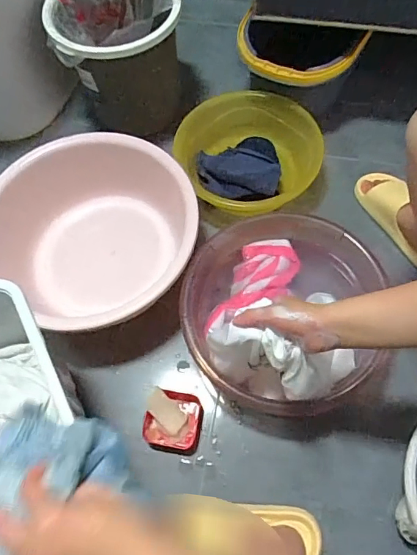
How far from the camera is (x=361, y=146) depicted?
0.966m

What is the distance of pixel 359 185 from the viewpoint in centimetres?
94.1

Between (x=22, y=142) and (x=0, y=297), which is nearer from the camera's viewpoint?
(x=0, y=297)

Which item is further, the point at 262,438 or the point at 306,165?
the point at 306,165

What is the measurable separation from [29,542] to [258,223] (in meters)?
0.594

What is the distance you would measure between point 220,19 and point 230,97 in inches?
20.15

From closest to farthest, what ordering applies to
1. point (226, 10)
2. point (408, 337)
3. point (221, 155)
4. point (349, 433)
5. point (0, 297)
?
1. point (408, 337)
2. point (0, 297)
3. point (349, 433)
4. point (221, 155)
5. point (226, 10)

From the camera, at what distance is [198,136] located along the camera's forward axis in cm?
99.3

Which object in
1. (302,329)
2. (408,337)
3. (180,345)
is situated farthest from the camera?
(180,345)

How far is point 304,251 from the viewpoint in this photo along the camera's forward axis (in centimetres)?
81.4

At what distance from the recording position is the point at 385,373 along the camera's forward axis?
0.755 meters

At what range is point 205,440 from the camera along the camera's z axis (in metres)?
0.775

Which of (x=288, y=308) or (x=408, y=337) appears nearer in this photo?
(x=408, y=337)

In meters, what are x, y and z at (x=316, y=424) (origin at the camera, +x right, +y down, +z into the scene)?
(0.181, 0.244, 0.776)

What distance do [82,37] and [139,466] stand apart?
0.833 meters

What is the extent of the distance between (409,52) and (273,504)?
34.07 inches

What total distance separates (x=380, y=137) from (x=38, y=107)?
0.757m

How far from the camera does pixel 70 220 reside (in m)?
0.886

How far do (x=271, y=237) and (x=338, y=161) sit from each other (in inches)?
11.14

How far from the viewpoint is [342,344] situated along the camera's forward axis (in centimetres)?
51.2

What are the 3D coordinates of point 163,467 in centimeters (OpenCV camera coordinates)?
(-7.1, 30.3, 75.1)

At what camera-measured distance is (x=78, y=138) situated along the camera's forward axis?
2.741ft

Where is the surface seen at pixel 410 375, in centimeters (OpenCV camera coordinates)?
(32.9, 15.7, 74.6)
